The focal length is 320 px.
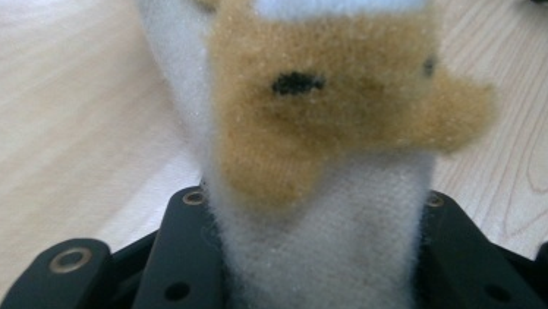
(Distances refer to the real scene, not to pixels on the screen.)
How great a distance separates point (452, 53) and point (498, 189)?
0.07 meters

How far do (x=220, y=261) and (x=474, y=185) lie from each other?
0.427 feet

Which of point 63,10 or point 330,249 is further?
point 63,10

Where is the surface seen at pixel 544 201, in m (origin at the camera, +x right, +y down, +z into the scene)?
(0.125, 0.022, 0.145)

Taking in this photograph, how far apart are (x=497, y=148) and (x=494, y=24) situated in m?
0.08

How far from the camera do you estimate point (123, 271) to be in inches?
2.79

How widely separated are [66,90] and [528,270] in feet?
0.57

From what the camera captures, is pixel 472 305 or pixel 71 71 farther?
pixel 71 71

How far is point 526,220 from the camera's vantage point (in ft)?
0.46

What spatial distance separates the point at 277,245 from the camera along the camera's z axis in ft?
0.20

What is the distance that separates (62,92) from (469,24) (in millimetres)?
208

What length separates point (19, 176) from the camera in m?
0.13

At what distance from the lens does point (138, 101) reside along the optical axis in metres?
0.14

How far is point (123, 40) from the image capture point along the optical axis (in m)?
0.15

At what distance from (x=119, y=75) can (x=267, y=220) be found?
121 mm

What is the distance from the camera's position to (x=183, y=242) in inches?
2.67

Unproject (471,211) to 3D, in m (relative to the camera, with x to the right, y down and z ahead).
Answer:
(0.088, 0.025, 0.140)

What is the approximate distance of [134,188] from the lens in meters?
0.13

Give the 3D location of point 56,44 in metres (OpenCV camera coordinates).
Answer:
(-0.101, -0.051, 0.147)

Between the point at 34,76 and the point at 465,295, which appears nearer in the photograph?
the point at 465,295

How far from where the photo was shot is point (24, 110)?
0.14 meters
